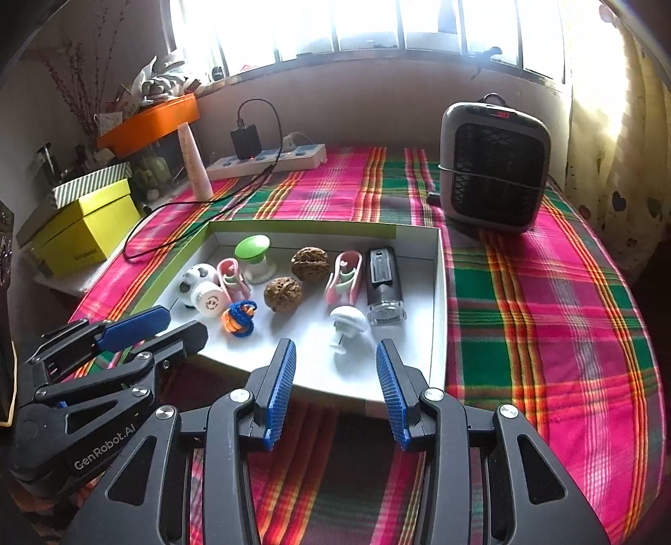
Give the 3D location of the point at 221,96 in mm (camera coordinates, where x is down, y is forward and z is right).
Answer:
(-462, 476, -279)

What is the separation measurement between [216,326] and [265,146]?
0.517 meters

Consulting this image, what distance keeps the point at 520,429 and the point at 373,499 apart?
96 mm

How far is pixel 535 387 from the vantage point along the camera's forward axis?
126mm

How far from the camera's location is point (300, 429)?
0.453ft

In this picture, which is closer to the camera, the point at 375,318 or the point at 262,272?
the point at 375,318

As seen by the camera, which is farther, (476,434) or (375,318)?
(375,318)

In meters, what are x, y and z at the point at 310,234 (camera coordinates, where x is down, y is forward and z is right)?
(-0.044, 0.239, -0.021)

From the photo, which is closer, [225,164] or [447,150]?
[447,150]

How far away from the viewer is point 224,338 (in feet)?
0.626

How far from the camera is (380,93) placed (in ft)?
1.410

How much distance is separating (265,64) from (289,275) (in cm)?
55.3

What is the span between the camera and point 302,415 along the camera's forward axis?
14.4 cm

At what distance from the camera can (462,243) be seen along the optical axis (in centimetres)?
23.6

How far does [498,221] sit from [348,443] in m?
0.247

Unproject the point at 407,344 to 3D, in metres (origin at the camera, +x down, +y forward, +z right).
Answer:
(0.043, 0.169, 0.051)

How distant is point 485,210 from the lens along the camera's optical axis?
225 mm

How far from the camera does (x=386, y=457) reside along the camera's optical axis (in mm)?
120

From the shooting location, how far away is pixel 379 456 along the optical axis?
12.1 centimetres

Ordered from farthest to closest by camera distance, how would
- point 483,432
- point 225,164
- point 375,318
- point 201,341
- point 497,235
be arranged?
point 225,164, point 497,235, point 375,318, point 201,341, point 483,432

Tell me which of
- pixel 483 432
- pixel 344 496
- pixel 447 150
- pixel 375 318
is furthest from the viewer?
pixel 447 150

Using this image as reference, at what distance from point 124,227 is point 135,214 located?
46 millimetres
